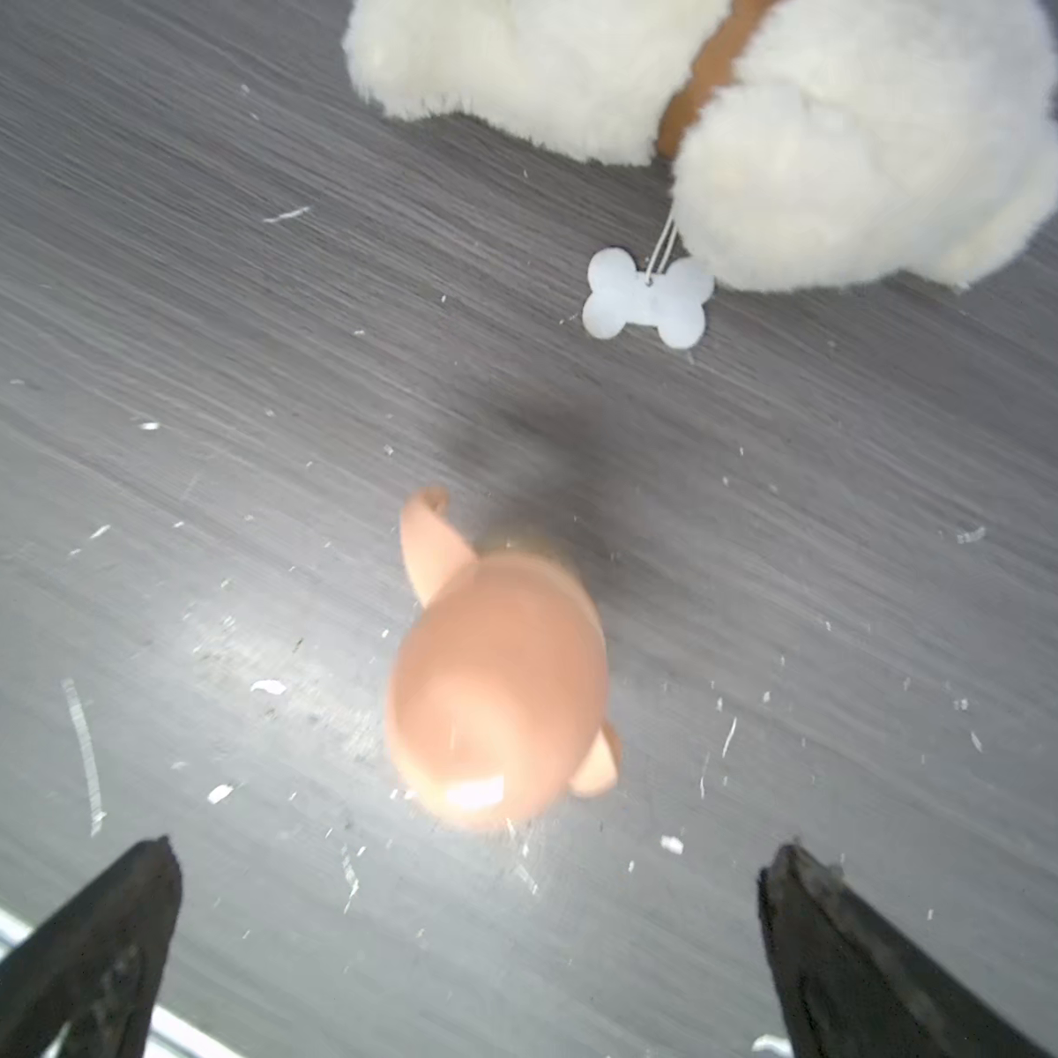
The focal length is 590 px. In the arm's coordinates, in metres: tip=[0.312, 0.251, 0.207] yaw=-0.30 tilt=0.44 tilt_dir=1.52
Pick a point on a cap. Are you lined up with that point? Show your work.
Cap: pixel (496, 696)
Spot straight below the gripper: (512, 758)
Error right in the image ≈ -0.004 m
Error up in the image ≈ 0.012 m
Image right, in the arm's axes = (cos(yaw), sin(yaw)) = (cos(-0.30), sin(-0.30)) = (0.955, -0.296)
Image up, in the arm's axes = (-sin(yaw), cos(yaw)) = (0.296, 0.955)
Move = error right · image right + error up · image up = -0.004 · (0.955, -0.296) + 0.012 · (0.296, 0.955) = (0.000, 0.013) m
New position = tip + move = (0.312, 0.251) + (0.000, 0.013) = (0.312, 0.264) m
Distance to move = √(0.000² + 0.013²) = 0.013 m
Lined up (within 0.02 m)? 0.013 < 0.02, so yes
